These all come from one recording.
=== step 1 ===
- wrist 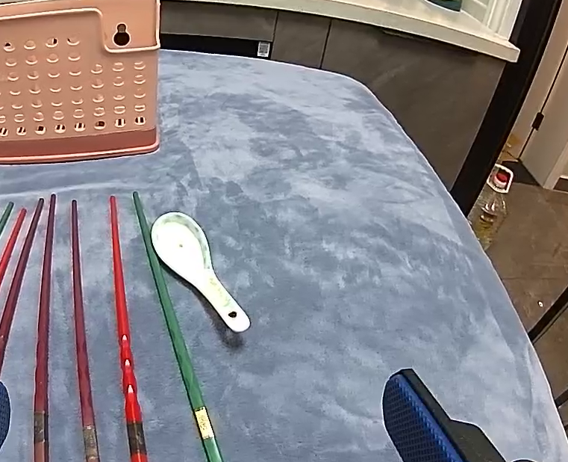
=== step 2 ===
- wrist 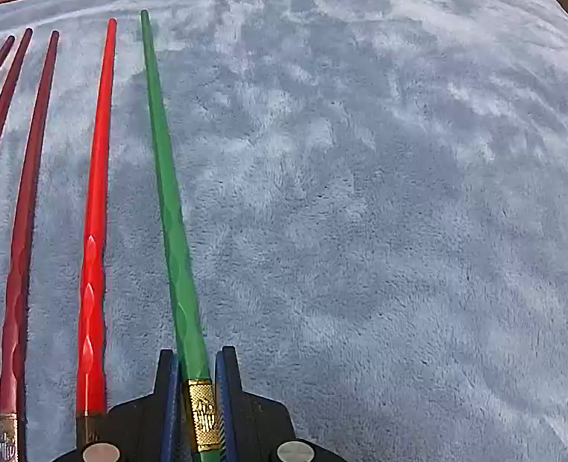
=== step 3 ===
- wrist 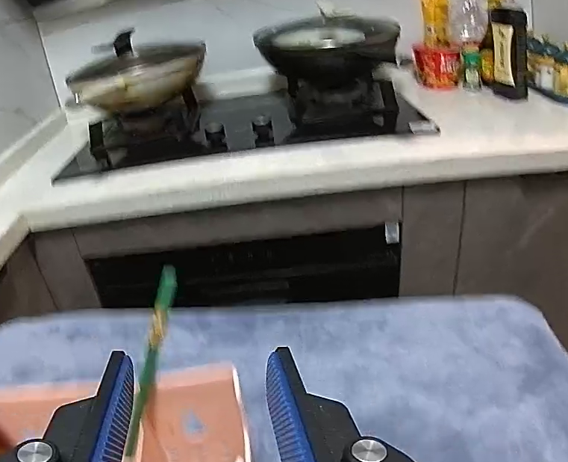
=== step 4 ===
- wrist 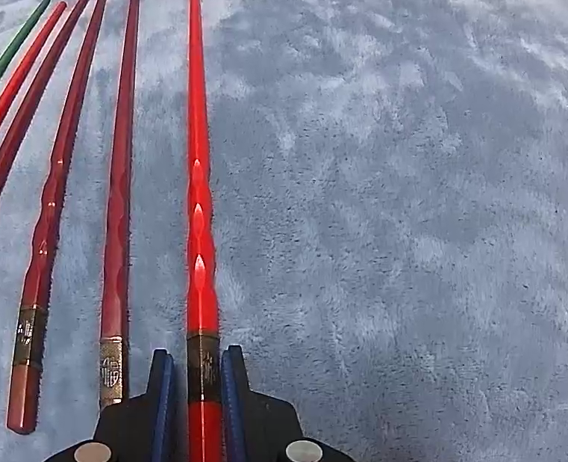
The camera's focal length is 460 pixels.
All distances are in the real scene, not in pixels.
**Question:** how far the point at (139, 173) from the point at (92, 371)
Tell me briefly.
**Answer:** roughly 2.8 inches

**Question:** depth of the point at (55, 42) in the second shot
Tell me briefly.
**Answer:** Approximately 8.4 inches.

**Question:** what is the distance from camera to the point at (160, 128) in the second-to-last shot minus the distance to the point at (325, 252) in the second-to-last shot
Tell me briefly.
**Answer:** 5.7 inches more distance.

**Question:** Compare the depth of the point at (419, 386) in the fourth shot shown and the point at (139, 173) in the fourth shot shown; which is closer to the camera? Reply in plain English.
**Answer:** The point at (419, 386) in the fourth shot shown, it seems.

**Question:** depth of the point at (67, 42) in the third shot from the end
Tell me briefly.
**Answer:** Approximately 8.4 inches.

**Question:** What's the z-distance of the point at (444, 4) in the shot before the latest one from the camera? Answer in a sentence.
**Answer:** The depth is 44.1 inches.

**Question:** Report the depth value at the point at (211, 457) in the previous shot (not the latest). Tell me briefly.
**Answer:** Looks like 11.2 inches.

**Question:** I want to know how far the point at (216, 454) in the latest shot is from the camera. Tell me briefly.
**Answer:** 4.4 inches from the camera.

